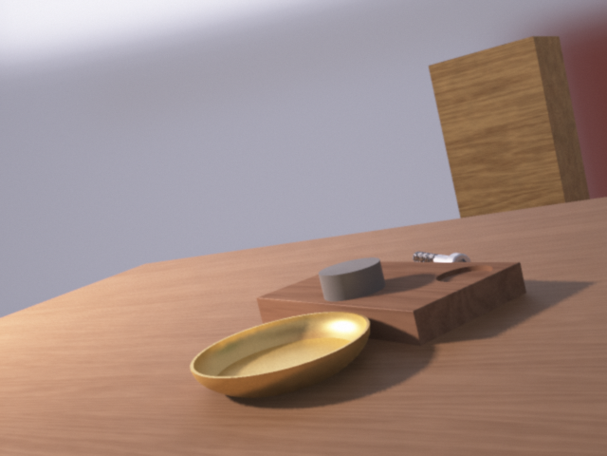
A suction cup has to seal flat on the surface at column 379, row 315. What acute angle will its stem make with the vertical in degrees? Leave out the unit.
90
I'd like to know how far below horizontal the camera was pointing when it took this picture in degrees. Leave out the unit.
7
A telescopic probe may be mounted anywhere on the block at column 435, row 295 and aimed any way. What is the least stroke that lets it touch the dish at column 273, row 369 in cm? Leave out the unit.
0.5
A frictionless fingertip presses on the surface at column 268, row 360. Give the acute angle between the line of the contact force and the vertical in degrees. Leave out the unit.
0
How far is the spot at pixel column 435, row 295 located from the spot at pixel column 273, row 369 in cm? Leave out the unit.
11.5
